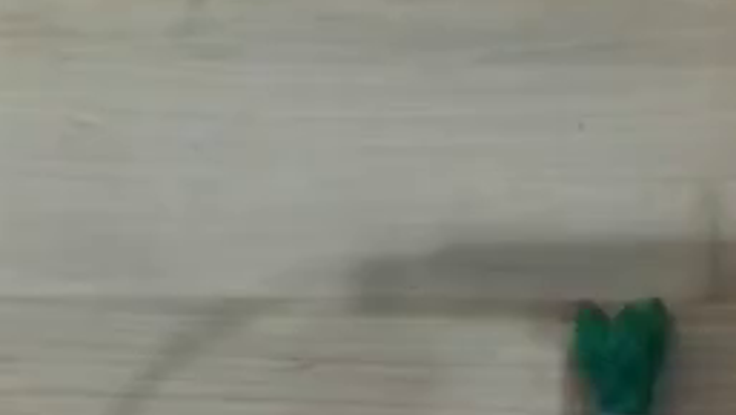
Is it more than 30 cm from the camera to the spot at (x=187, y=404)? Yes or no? Yes
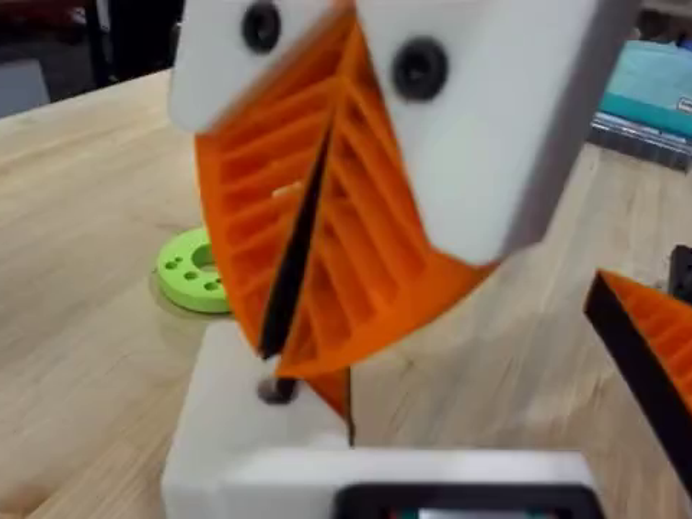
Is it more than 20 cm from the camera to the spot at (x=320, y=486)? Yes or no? No
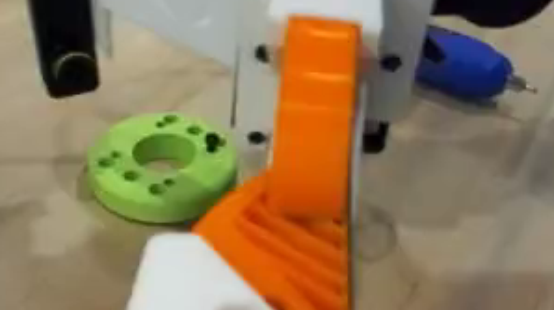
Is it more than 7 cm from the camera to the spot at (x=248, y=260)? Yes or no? Yes
